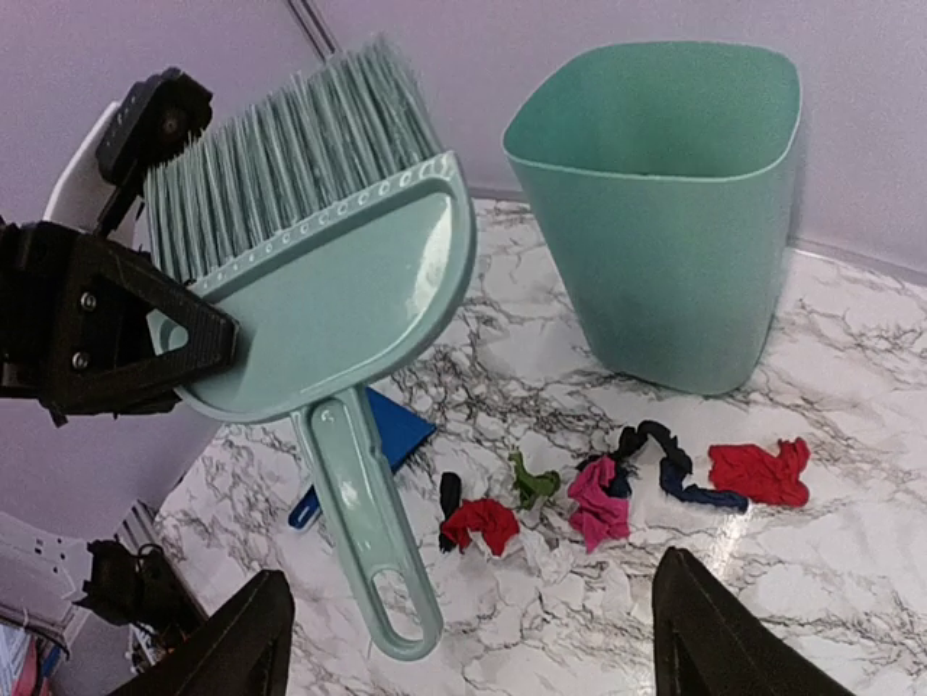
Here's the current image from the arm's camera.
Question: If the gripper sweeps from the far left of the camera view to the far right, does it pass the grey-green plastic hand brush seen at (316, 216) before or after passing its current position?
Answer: before

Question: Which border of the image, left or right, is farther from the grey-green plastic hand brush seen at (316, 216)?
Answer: right

